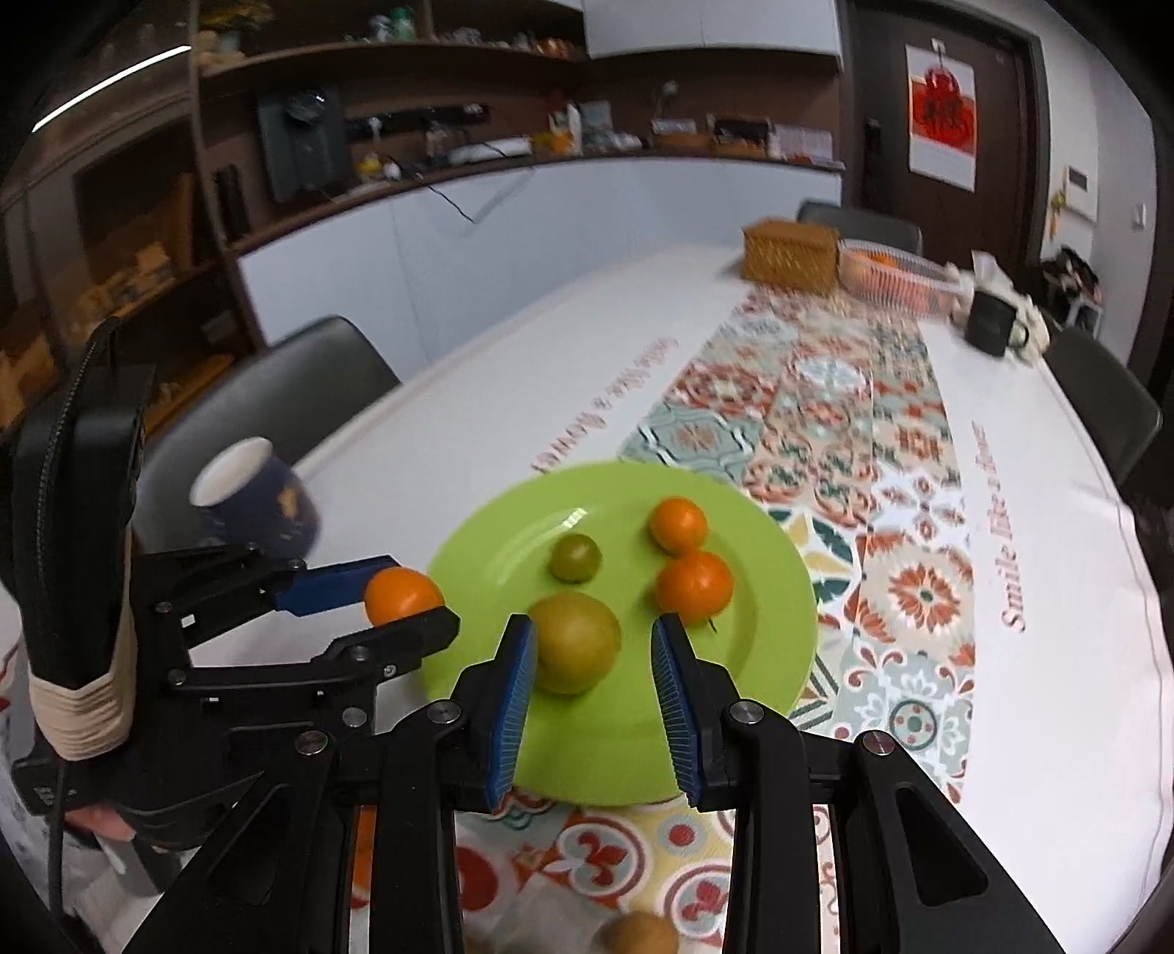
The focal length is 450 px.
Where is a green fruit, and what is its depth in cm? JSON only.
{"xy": [577, 630], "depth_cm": 19.1}
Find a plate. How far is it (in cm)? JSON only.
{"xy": [596, 746], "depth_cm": 18.5}
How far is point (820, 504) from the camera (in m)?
0.30
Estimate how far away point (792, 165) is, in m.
1.20
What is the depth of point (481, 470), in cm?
35.8
